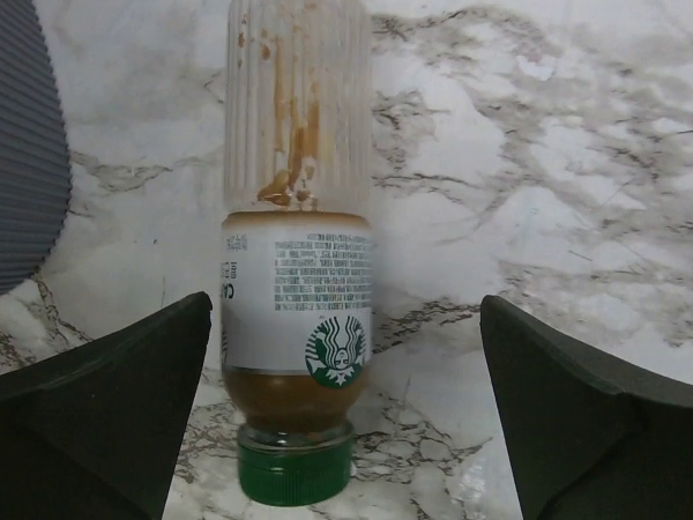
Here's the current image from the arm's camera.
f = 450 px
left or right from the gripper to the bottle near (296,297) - Left.
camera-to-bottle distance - 13.9 cm.
